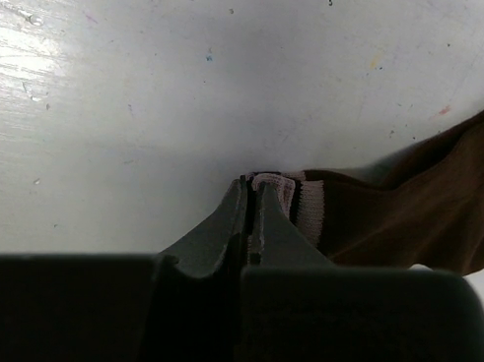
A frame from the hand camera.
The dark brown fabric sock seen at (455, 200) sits 10.8 centimeters from the gripper's fingertips.
